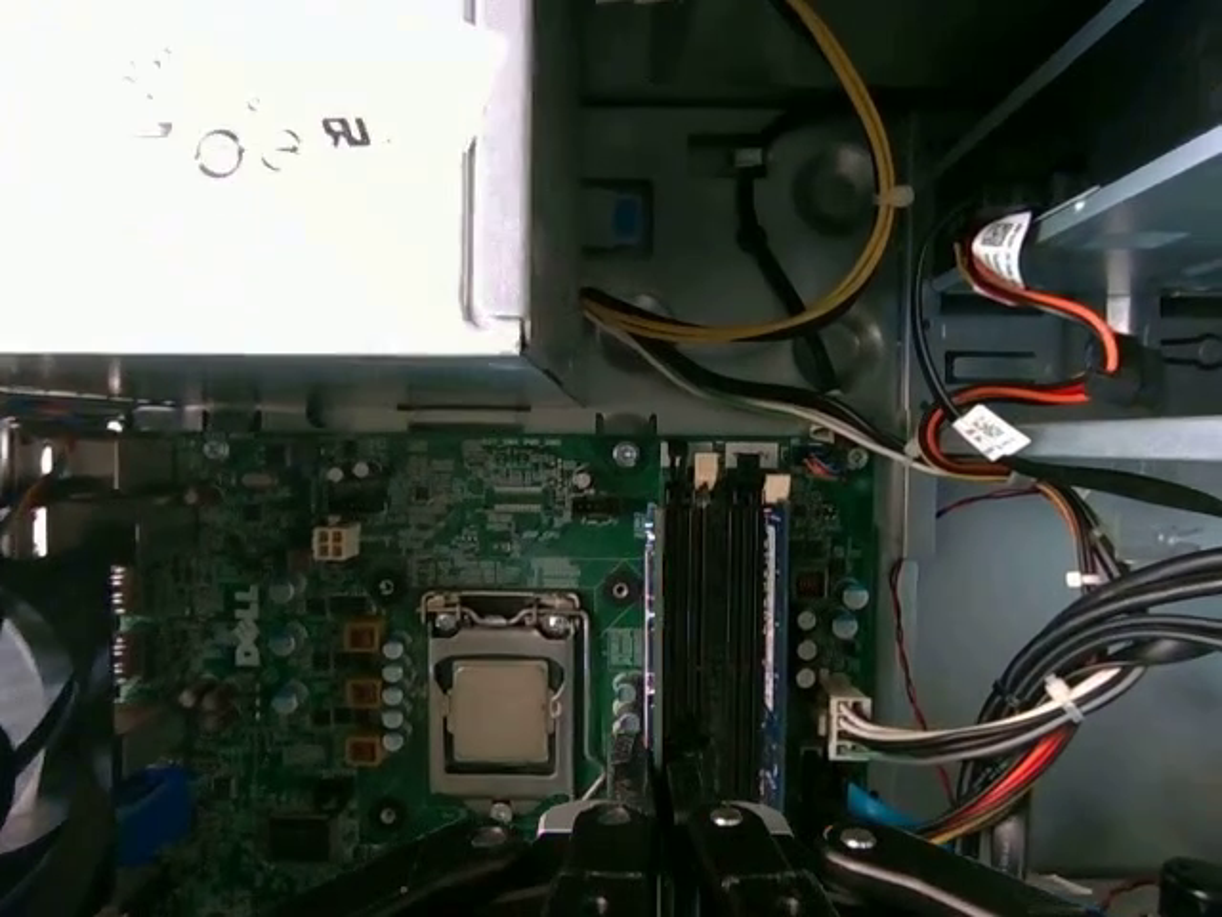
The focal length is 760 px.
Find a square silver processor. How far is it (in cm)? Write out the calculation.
Position in the image: (499, 717)
Endpoints: (499, 660), (499, 765)
Size in the image = 765 - 660 = 105 px
Actual size ≈ 3.4 cm
Depth = focal length * actual size / size in the image = 760 * 3.4 / 105 = 24.6 cm
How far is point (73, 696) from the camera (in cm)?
18.8
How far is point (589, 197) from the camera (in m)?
0.248
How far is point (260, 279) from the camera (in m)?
0.099
